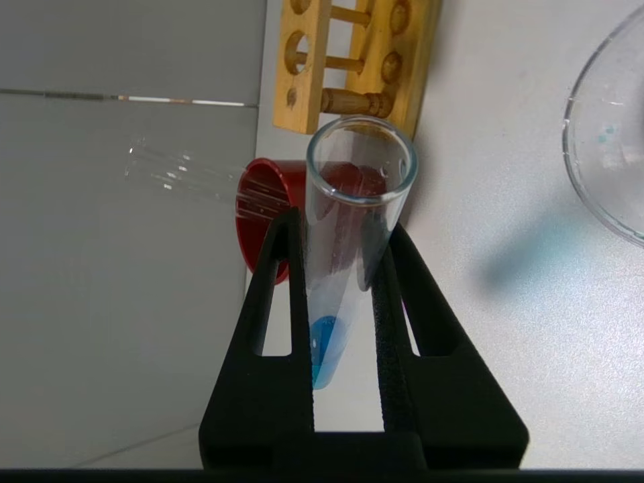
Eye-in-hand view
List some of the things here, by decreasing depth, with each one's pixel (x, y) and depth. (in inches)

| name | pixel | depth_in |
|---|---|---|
| clear stirring rod | [180, 174] | 17.2 |
| wooden test tube rack | [386, 66] | 11.0 |
| red plastic cup | [286, 180] | 10.0 |

